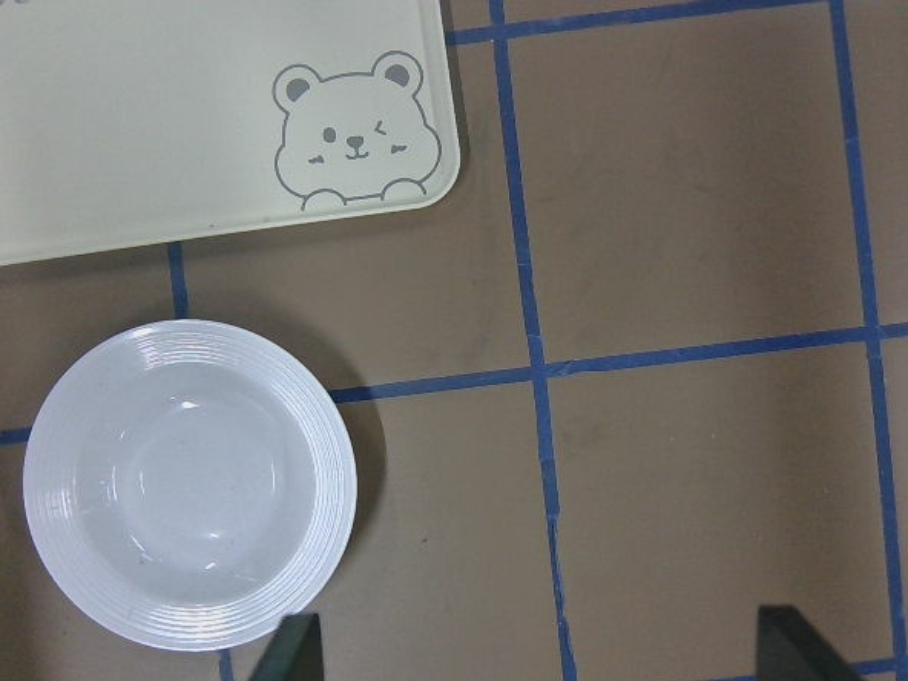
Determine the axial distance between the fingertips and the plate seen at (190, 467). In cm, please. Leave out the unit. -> 34
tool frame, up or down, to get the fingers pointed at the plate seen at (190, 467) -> down
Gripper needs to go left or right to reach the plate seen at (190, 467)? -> left
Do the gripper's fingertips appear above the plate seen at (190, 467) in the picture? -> no
